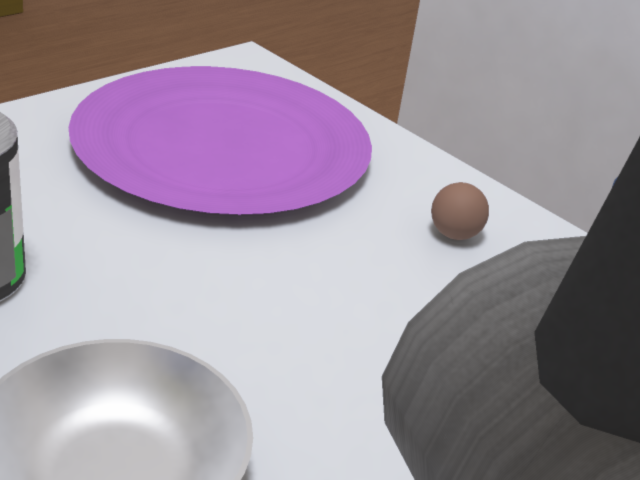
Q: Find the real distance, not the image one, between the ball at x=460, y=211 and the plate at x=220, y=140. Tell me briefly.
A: Looks like 21.8 centimeters.
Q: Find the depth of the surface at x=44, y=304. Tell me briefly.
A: Looks like 61.1 centimeters.
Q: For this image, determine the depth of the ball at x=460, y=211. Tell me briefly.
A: It's roughly 70.2 centimeters from the lens.
